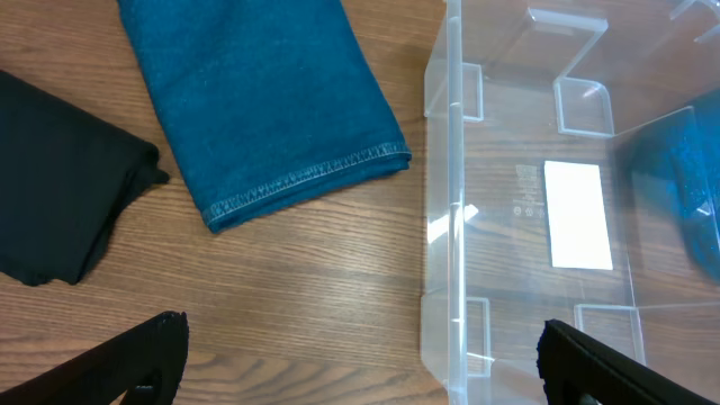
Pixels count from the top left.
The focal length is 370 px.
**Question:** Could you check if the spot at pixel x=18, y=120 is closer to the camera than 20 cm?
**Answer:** No.

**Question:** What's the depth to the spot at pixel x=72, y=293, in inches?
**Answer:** 13.1 in from the camera.

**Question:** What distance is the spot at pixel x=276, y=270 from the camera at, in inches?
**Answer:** 14.3 in.

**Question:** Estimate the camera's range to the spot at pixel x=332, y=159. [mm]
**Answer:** 346 mm or so.

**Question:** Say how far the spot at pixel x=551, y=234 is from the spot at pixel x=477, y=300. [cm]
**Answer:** 11.8 cm or so.

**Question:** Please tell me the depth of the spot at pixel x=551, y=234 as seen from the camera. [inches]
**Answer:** 16.2 in from the camera.

